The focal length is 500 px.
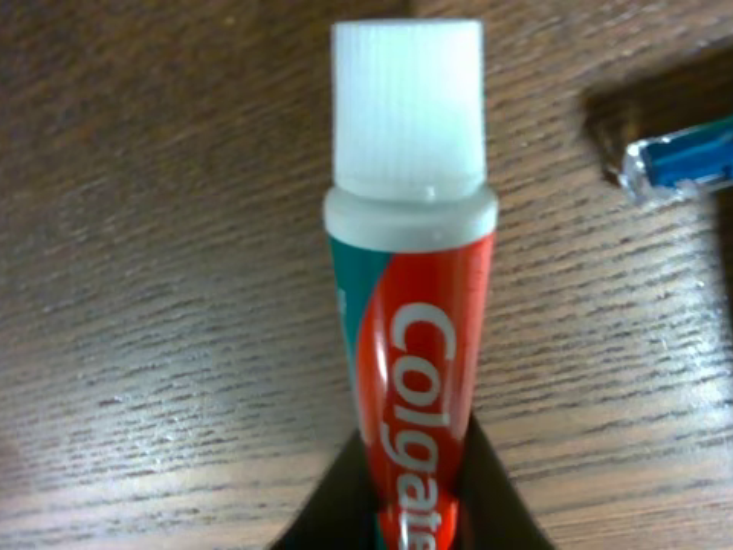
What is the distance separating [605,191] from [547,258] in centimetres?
1.3

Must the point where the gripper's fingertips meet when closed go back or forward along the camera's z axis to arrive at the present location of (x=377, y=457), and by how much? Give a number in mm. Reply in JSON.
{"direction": "back", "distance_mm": 22}

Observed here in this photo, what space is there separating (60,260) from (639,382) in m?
0.106

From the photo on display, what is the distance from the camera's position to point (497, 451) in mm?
94

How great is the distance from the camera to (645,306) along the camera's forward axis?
0.076 m

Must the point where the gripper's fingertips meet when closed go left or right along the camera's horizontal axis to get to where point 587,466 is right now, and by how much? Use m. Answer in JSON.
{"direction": "right", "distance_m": 0.036}

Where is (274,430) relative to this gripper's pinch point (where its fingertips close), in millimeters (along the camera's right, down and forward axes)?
(-26, -3, 8)

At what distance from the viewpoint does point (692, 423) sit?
3.30 inches

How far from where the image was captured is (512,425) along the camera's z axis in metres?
0.091

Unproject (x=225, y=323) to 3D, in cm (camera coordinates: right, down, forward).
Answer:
(-2.6, 0.9, 9.3)

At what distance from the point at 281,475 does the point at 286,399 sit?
0.021 meters

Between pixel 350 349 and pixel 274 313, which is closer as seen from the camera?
pixel 350 349

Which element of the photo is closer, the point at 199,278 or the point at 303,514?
the point at 303,514

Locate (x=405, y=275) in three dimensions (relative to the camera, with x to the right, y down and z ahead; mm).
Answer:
(5, 0, 60)

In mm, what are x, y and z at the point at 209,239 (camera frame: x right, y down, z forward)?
(-26, -6, 86)

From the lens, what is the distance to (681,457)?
0.087 meters

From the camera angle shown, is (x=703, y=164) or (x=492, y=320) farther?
(x=492, y=320)

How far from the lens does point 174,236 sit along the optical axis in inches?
3.43

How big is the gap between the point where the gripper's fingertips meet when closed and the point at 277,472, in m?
0.030

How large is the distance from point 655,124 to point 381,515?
0.070 metres

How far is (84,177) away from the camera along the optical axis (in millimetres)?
85

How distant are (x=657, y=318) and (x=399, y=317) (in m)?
0.045

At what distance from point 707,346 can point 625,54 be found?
49 mm

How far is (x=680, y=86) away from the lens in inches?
2.45

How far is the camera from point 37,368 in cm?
10.7
